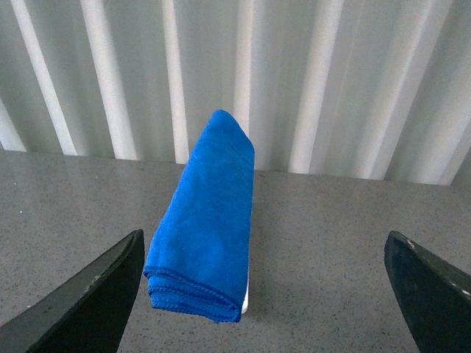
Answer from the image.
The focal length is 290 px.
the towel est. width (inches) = 4.0
